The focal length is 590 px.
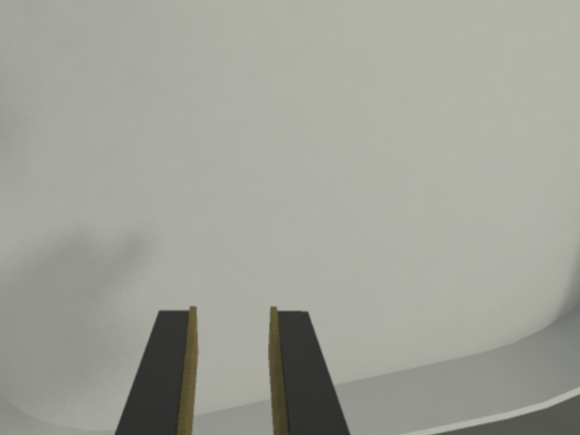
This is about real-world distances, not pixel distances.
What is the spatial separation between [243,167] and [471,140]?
7.2 centimetres

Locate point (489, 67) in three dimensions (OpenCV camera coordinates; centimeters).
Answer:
(5.6, -4.2, 17.3)

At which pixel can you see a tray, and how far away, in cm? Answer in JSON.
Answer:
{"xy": [230, 190], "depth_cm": 18.7}

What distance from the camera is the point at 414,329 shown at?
0.259m

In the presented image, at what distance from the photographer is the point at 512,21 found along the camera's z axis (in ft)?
0.540

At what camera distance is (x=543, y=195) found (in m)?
0.214

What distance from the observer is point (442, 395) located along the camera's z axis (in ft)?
0.886

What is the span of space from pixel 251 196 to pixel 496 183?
83 millimetres

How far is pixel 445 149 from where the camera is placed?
191 mm

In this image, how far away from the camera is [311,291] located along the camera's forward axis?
0.229m

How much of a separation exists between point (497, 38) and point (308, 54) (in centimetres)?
5.2

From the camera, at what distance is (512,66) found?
0.174 metres

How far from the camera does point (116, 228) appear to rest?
188 millimetres

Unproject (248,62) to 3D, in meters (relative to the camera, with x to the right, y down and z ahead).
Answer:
(-0.011, -0.041, 0.157)
